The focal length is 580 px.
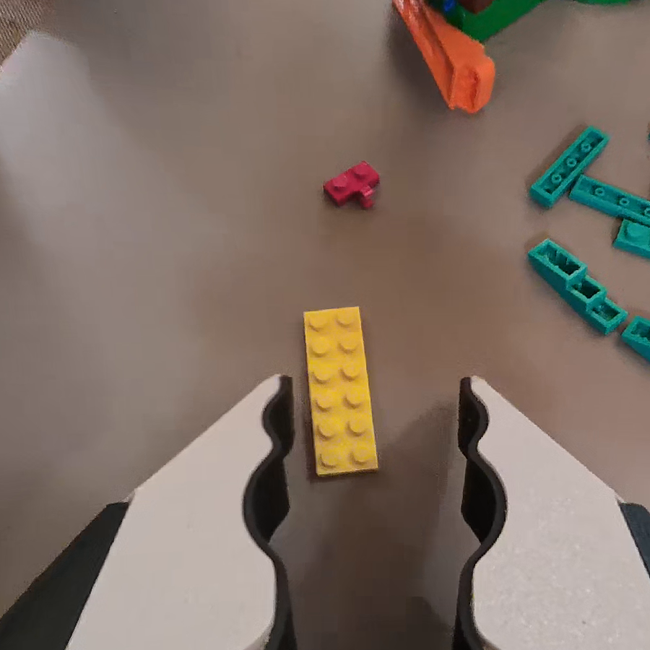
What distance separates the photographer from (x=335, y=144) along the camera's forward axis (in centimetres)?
20.5

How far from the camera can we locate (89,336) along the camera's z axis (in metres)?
0.177

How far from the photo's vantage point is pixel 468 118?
0.206 m

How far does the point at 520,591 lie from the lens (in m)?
0.070

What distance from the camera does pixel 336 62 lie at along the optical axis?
22.3 cm
